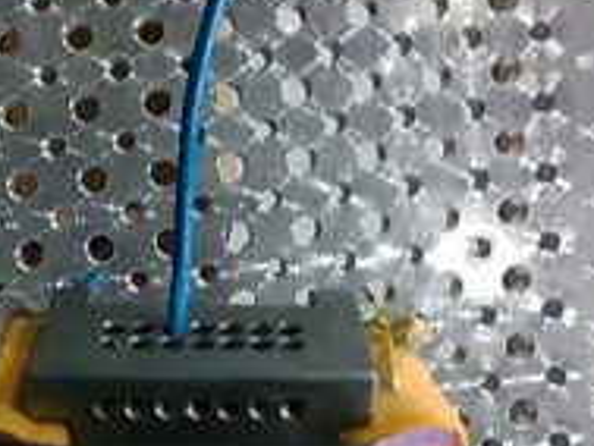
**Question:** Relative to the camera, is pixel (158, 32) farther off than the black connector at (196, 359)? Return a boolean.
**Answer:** True

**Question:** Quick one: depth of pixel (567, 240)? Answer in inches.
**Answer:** 11.9 in from the camera.

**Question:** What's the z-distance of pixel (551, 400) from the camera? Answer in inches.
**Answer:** 12.0 in.

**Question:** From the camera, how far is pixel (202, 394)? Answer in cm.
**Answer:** It's roughly 11.3 cm from the lens.

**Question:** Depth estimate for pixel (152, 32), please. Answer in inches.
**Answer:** 10.9 in, roughly.

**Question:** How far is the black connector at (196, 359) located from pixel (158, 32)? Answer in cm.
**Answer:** Looks like 17.8 cm.

